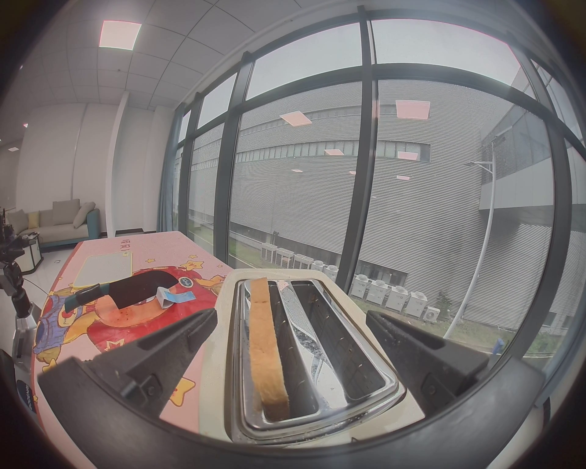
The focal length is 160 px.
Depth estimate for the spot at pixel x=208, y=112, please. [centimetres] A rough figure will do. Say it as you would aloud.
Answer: one hundred ninety-nine centimetres
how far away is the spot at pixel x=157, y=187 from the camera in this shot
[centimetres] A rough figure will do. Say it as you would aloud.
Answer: two hundred seventy-four centimetres
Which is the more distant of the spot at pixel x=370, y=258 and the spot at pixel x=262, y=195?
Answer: the spot at pixel x=262, y=195
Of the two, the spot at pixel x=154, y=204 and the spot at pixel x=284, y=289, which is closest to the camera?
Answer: the spot at pixel x=284, y=289
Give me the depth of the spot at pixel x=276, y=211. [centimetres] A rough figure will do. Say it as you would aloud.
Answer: one hundred thirty-nine centimetres
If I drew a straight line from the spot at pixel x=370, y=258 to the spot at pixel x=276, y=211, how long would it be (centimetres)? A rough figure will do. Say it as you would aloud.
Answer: eighty-six centimetres
